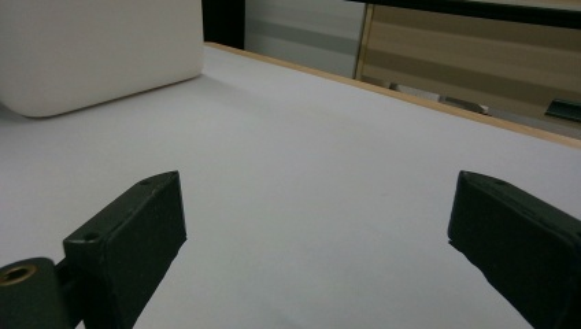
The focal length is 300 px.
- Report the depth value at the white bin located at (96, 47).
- 12.4 in
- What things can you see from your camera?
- I can see a tabletop, two gripper fingers, part of a rounded container-like object, and some panels in the background.
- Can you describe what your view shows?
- My two dark gripper fingers are held open over a bare white tabletop with a wooden edge, with a smooth off-white object with rounded corners at the upper left and brownish and grey panels behind the table.
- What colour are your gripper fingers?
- They are a very dark colour, close to black.
